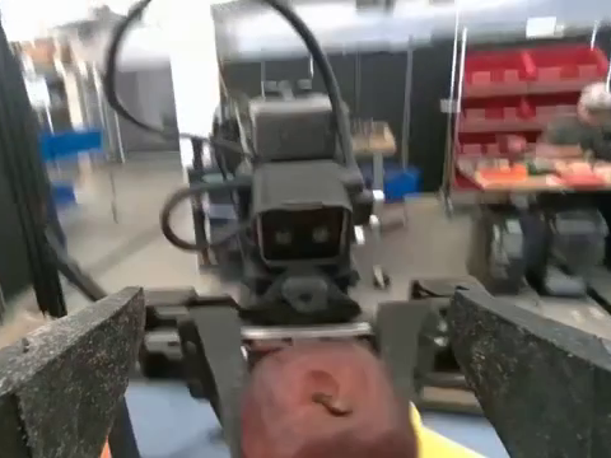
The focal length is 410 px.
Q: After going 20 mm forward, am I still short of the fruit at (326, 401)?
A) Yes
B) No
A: B
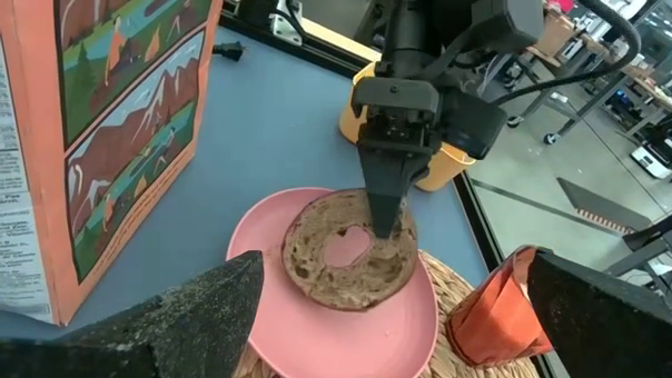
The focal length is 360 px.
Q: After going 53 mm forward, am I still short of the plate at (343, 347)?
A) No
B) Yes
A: B
